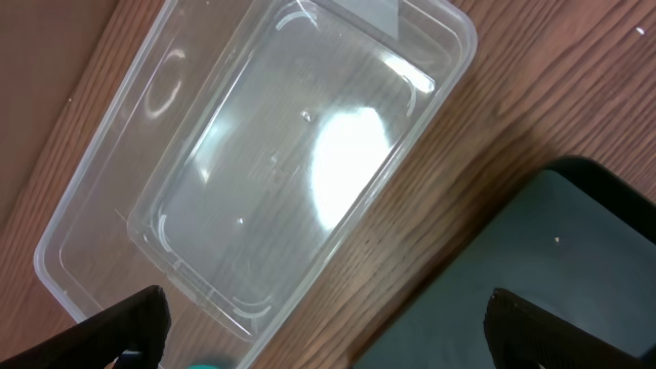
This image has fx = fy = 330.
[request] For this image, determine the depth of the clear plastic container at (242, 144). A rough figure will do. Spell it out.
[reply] three hundred nineteen millimetres
